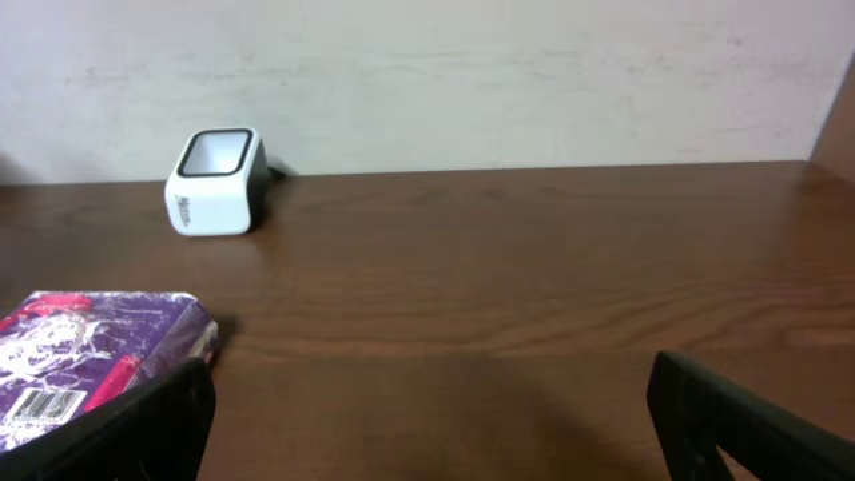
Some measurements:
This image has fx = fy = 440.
tool-frame planar end effector move to the barcode (centimetres; use signs: + is right and up) = -19.8, -10.1
